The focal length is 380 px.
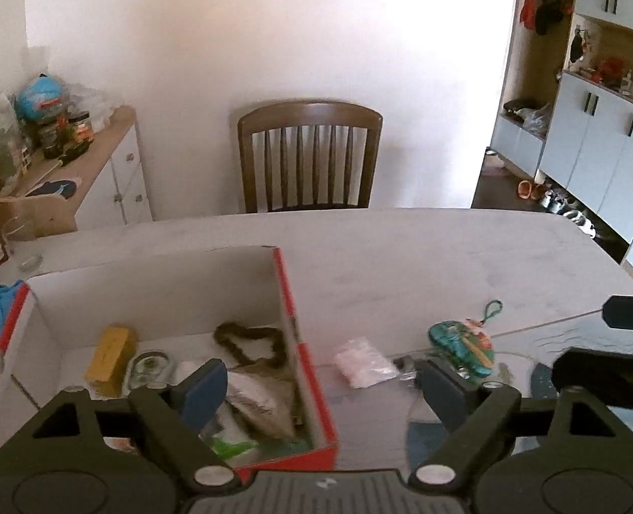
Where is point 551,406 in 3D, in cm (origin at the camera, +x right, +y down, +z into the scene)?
(6.0, 3.7, 7.7)

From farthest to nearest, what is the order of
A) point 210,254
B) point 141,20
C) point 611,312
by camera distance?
1. point 141,20
2. point 210,254
3. point 611,312

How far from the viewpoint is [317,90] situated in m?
1.119

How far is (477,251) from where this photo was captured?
1.817ft

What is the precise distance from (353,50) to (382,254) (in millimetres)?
829

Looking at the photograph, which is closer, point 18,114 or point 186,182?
point 18,114

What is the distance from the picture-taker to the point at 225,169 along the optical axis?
1.212 metres

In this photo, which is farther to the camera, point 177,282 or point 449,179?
point 449,179

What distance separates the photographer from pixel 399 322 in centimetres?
43.3

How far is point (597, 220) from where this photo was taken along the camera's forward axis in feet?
6.536

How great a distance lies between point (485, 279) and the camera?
503mm

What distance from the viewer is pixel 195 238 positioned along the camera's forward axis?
0.550 meters

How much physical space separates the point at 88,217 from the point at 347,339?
0.566 meters

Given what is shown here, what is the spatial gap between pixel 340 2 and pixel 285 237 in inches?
33.26

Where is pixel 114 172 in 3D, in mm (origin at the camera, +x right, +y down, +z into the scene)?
(-497, -214, 822)

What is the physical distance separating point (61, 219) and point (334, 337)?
517 mm

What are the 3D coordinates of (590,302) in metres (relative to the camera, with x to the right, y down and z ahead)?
(0.424, 0.065, 0.469)

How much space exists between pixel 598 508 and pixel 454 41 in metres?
1.364

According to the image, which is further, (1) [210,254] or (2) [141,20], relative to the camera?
(2) [141,20]

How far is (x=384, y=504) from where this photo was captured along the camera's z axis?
4.8 cm

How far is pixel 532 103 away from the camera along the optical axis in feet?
8.432

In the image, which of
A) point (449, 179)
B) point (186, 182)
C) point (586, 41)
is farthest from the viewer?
point (586, 41)

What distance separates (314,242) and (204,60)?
786 mm
